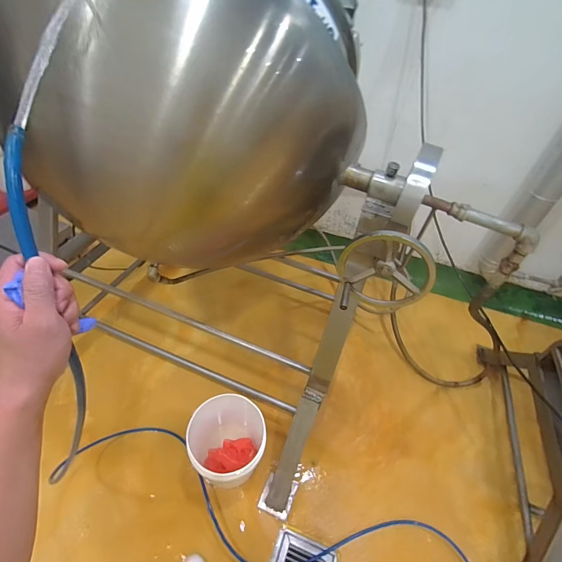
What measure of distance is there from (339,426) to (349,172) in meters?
1.202

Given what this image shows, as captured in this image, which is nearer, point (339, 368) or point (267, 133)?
point (267, 133)

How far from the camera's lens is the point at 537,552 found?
1076 millimetres

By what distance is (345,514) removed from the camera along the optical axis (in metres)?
1.256

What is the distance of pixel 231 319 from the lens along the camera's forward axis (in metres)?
2.219

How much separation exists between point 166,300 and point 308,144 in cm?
152.2

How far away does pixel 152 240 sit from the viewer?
101.7 cm

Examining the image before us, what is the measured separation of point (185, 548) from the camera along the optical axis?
118.1 centimetres

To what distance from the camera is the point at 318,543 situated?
1.212m

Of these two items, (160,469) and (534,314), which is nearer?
(160,469)

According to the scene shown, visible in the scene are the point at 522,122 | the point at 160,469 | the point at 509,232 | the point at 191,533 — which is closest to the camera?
the point at 509,232

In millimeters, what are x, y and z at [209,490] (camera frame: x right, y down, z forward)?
(-289, 848, 1306)

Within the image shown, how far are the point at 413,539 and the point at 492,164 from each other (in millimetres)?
1771

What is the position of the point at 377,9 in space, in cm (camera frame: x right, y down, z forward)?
(40.6, -114.5, 136.1)

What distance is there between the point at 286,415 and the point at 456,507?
756 mm

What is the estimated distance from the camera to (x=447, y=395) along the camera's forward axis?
1.633m

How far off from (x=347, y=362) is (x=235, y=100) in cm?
141.2

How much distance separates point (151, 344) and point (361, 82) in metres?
1.712

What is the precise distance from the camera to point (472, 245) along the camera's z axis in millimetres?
1921

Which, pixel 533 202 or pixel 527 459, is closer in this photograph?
pixel 527 459

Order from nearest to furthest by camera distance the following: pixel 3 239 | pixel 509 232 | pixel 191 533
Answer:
pixel 509 232, pixel 191 533, pixel 3 239

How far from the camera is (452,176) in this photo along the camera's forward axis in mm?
1897

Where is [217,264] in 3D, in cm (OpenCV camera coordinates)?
(-24.0, -6.2, 121.1)
